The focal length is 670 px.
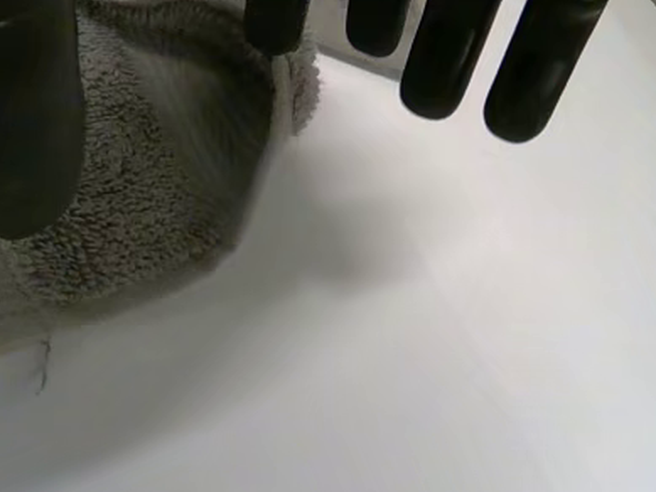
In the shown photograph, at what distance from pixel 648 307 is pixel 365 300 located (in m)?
0.159

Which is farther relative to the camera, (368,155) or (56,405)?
(368,155)

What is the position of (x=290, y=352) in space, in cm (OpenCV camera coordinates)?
(-1.1, 3.0, 18.9)

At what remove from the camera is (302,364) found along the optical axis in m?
0.189

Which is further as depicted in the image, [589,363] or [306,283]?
[589,363]

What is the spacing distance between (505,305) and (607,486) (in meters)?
0.066

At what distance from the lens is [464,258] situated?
0.244 m

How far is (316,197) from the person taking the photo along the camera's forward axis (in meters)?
0.218

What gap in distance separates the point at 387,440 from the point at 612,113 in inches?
11.99

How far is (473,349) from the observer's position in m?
0.226

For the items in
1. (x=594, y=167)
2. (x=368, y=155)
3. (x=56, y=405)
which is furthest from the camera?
(x=594, y=167)

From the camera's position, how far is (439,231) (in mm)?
243

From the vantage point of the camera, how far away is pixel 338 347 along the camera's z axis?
0.198 m

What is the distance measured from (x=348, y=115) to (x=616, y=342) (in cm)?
14.1

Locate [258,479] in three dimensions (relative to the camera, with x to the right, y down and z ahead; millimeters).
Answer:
(-17, 57, 169)

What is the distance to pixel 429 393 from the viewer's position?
208mm

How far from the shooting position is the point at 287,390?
0.602ft

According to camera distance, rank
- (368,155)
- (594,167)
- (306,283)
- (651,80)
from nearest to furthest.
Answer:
(306,283) < (368,155) < (594,167) < (651,80)

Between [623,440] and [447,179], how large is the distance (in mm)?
112

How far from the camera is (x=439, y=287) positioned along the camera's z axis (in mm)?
230

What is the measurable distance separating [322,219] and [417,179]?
0.166ft

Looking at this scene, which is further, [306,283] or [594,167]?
[594,167]

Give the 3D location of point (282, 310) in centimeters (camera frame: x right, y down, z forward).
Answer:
(-1.3, 1.8, 19.3)
